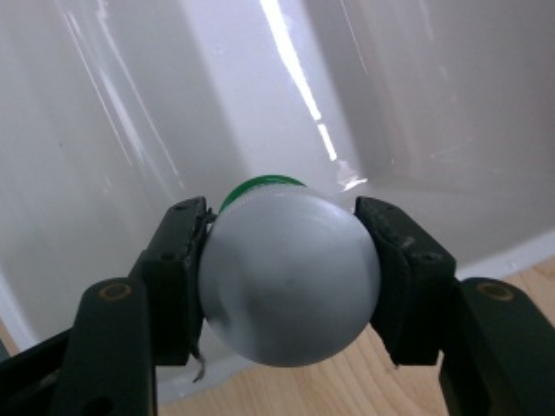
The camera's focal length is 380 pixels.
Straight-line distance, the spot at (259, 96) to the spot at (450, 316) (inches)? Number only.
6.9
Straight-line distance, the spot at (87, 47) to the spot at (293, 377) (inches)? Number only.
9.6
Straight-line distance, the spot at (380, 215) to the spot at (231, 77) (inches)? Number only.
6.1
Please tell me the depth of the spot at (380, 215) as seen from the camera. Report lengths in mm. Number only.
96
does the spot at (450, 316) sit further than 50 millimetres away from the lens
yes
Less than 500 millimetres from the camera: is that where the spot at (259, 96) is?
yes
